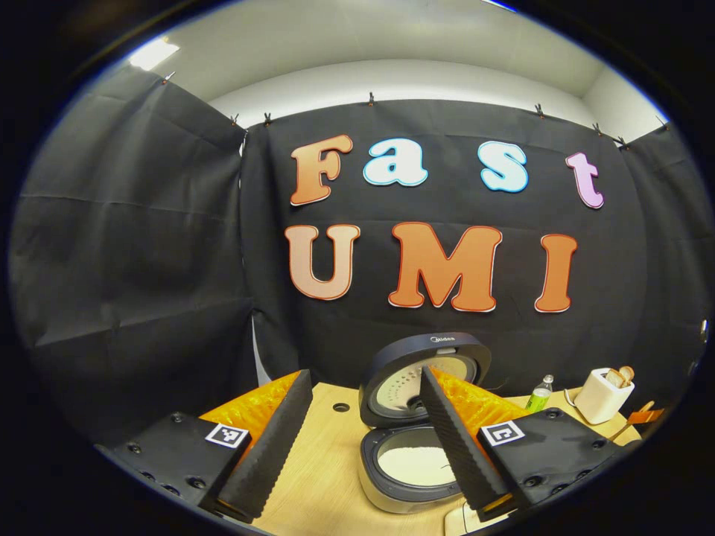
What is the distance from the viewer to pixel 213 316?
78.4 centimetres

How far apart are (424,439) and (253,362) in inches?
36.52

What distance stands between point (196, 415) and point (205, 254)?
2.432 ft

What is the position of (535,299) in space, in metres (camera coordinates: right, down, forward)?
(0.617, 0.121, 0.649)

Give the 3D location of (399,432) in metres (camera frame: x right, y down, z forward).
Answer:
(0.081, 0.364, 0.353)

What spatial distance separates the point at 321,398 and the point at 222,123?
140.5cm

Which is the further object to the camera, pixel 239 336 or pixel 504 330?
pixel 239 336

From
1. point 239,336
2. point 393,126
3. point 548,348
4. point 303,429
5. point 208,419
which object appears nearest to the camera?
point 208,419

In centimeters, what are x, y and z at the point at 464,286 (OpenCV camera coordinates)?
(34.8, 6.9, 71.9)

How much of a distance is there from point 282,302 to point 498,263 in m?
0.886

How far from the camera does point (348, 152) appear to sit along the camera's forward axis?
2.751 ft

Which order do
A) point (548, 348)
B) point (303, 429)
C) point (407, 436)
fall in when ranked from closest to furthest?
point (407, 436)
point (303, 429)
point (548, 348)

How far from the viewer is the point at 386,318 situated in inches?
32.10

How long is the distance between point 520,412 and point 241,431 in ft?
0.403

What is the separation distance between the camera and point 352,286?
2.790 ft

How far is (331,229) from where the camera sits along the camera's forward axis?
858 mm

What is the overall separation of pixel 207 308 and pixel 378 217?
743 millimetres

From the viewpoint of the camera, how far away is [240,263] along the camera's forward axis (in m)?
0.983

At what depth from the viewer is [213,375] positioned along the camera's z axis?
0.743 meters

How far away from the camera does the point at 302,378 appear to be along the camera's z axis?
0.132 meters

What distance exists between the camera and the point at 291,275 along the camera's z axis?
37.61 inches

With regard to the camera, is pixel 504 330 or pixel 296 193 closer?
pixel 504 330

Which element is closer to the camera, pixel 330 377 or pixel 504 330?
pixel 504 330
